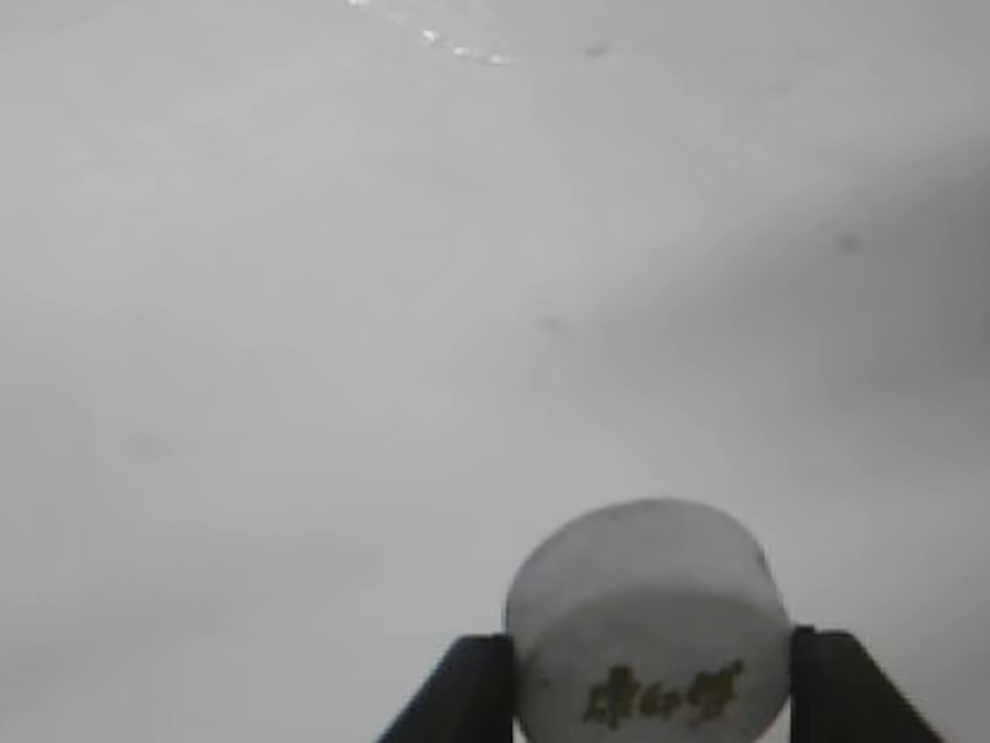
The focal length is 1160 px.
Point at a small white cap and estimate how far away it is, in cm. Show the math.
Position in the image: (651, 642)
Edge pixels: (517, 663), (789, 621)
Apparent size = sqrt((789 - 517)^2 + (663 - 621)^2) = 275 px
Physical size: about 2.6 cm
Depth = focal length * physical size / apparent size = 1160 * 2.6 / 275 = 11.0 cm
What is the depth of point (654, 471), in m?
0.205
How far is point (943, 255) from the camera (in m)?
0.185
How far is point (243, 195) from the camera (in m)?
0.195
